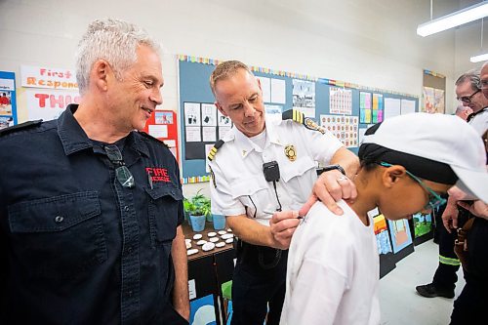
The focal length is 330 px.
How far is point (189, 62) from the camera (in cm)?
210.1
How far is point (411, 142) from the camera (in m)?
0.92
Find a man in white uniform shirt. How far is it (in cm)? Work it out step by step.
Position in the image: (267, 187)
Endpoints: (244, 64), (267, 322)
Apparent size = √((267 - 244)² + (322 - 64)²) = 259 px
Actual size ≈ 108.1 cm
Distance = focal length · actual size / apparent size = 330 · 108.1 / 259 = 137.7 cm
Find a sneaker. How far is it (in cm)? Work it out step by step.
Position in the image: (433, 291)
Endpoints: (415, 288), (453, 294)
Apparent size = √((453 - 415)² + (294 - 288)²) = 38 px
Actual size ≈ 27.5 cm
Distance = focal length · actual size / apparent size = 330 · 27.5 / 38 = 238.8 cm
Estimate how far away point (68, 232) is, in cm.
94.4
